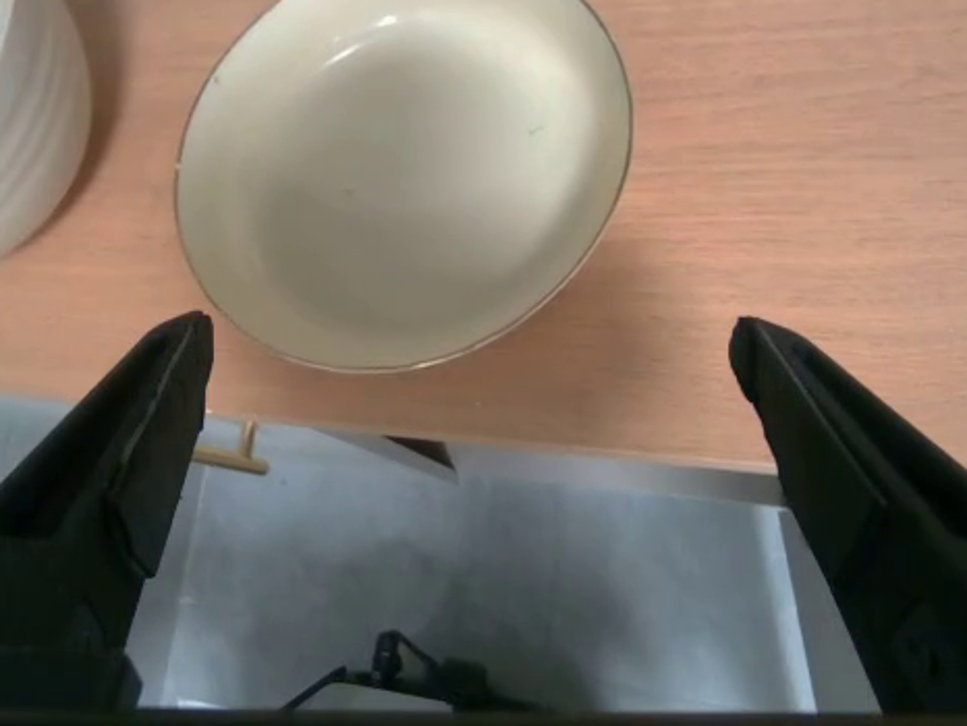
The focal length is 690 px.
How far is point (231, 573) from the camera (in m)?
1.019
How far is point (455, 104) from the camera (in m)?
0.246
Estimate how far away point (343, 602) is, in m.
0.960
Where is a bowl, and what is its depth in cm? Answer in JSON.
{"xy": [409, 144], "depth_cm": 24.4}
